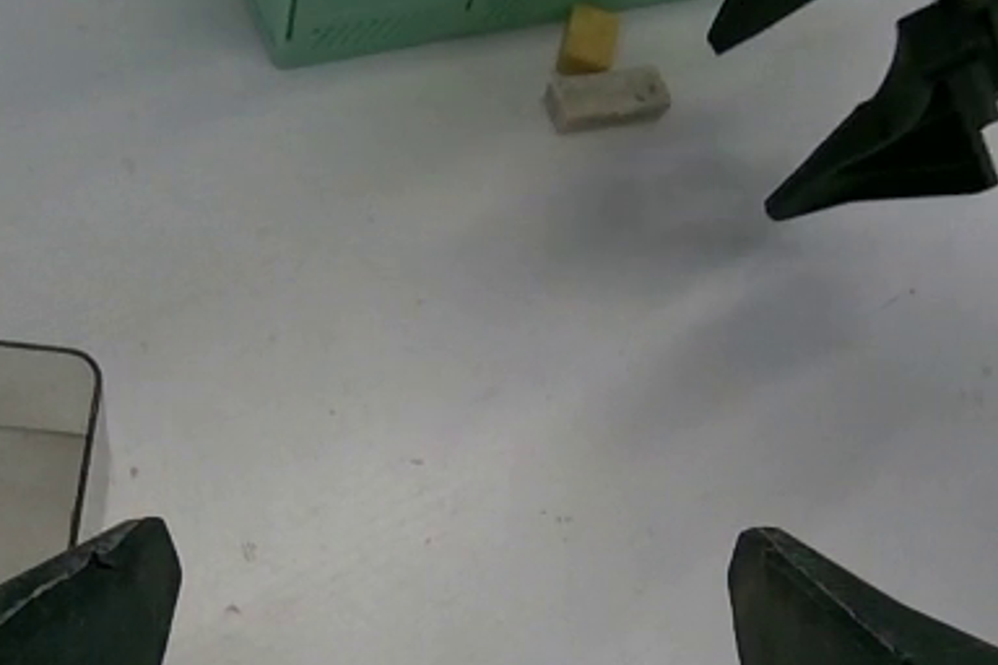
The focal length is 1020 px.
the small tan block seen at (593, 32) z-depth (millimeters): 445
the small tan block seen at (593, 32) left or right of hand: right
